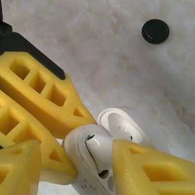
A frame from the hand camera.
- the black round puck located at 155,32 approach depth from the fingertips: 32.0 cm
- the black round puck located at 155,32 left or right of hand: right
